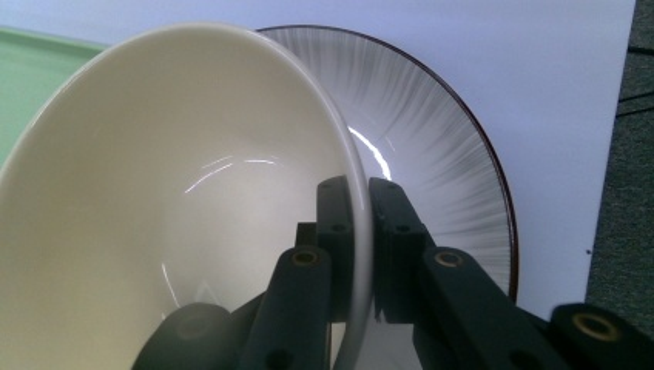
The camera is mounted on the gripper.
straight-line distance the white plate near (431, 131) to the spot at (586, 215): 6.9 cm
